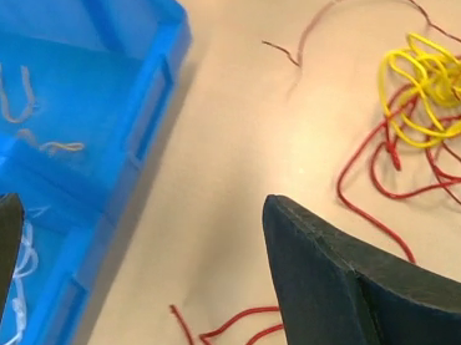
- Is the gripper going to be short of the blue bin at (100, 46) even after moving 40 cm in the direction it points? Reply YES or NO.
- NO.
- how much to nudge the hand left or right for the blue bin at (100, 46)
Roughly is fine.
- For the blue bin at (100, 46): 4 cm to the left.
